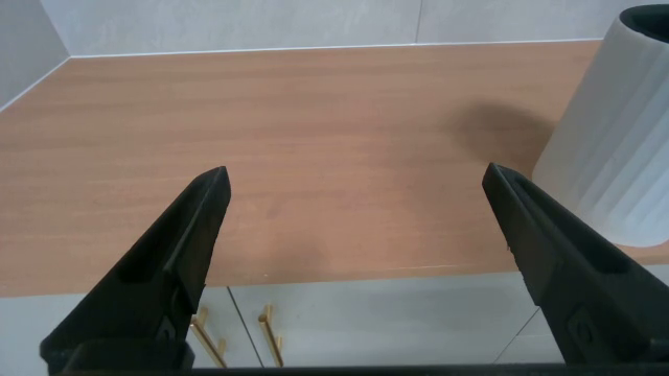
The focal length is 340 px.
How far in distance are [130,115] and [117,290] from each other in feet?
1.704

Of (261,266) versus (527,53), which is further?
(527,53)

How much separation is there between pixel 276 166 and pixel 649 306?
0.382 meters

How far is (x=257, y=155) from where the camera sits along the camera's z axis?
0.438 metres

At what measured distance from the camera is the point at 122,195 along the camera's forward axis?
0.379 m

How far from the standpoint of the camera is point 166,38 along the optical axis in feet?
2.223

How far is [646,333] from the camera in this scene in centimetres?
6.4

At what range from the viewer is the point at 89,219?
13.87 inches

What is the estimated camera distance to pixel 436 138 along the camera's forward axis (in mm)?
472

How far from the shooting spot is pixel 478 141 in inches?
18.48

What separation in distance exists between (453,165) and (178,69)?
0.520 metres

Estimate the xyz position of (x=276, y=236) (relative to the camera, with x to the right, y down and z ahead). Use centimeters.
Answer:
(-5.6, 4.4, 33.9)

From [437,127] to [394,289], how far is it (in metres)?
0.250

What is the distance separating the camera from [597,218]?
13.74 inches

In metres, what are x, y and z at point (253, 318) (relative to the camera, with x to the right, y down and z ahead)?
(-0.092, 0.145, 0.396)

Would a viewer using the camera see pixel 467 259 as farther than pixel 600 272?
Yes

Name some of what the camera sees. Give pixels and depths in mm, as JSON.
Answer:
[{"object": "holder", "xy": [613, 124], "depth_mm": 297}]

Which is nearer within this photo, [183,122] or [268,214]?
[268,214]
